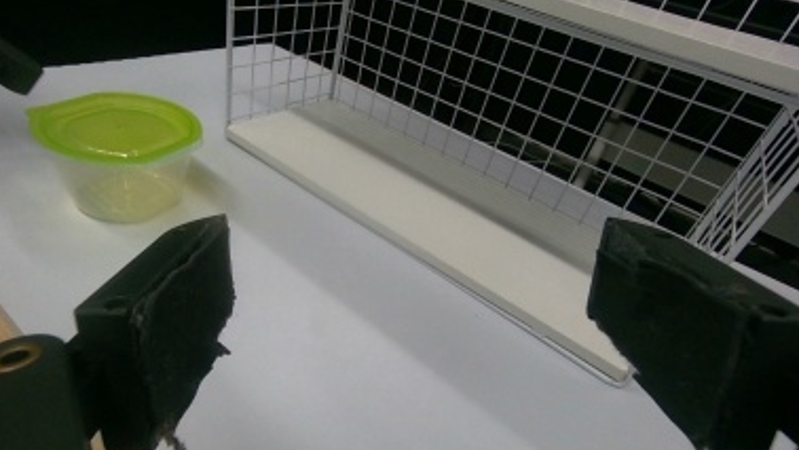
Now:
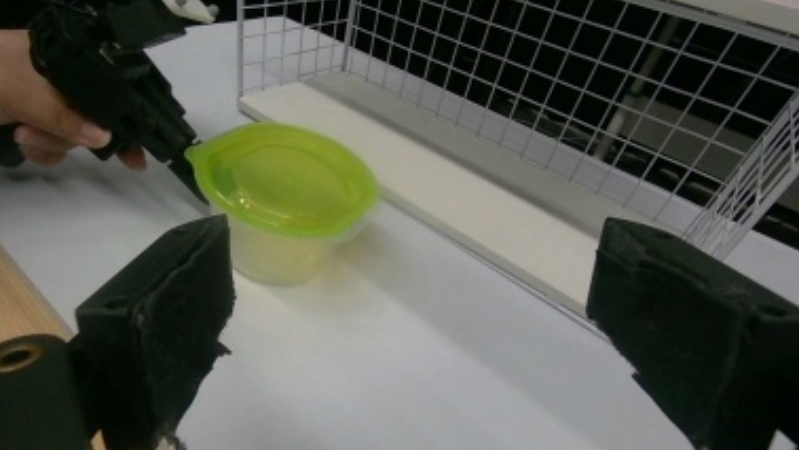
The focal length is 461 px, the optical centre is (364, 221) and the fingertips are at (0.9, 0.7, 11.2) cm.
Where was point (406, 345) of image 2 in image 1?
[386, 372]
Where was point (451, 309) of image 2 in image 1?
[433, 338]
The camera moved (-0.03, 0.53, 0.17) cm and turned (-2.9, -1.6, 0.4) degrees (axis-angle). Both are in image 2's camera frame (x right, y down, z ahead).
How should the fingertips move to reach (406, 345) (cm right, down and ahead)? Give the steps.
Same point in image 1: (386, 372)
Lens distortion: small
Without the rotation = (386, 372) rotated by (2.9, 1.6, -0.4) degrees = (399, 347)
Parallax in x = 399 - 406 = -7 px, too small to triangulate
Estimated depth ~ 26.8 cm
Right of the camera = (x - centre x) * depth / focal length = (406 - 364) * 26.8 / 461 = 2.4 cm
Down from the camera = (y - centre y) * depth / focal length = (345 - 221) * 26.8 / 461 = 7.2 cm
From the fingertips = (right, down, depth) - fingertips = (2.4, 7.2, 26.8) - (0.9, 0.7, 11.2) = (1.5, 6.5, 15.6) cm
Would the fingertips close on that exact spot? no
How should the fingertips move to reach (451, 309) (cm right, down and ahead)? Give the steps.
Same point in image 1: (433, 338)
Lens distortion: small
Without the rotation = (433, 338) rotated by (2.9, 1.6, -0.4) degrees = (446, 313)
Parallax in x = 446 - 451 = -5 px, too small to triangulate
Estimated depth ~ 29.7 cm
Right of the camera = (x - centre x) * depth / focal length = (451 - 364) * 29.7 / 461 = 5.6 cm
Down from the camera = (y - centre y) * depth / focal length = (309 - 221) * 29.7 / 461 = 5.7 cm
From the fingertips = (right, down, depth) - fingertips = (5.6, 5.7, 29.7) - (0.9, 0.7, 11.2) = (4.7, 5.0, 18.5) cm
Would the fingertips close on that exact spot? no
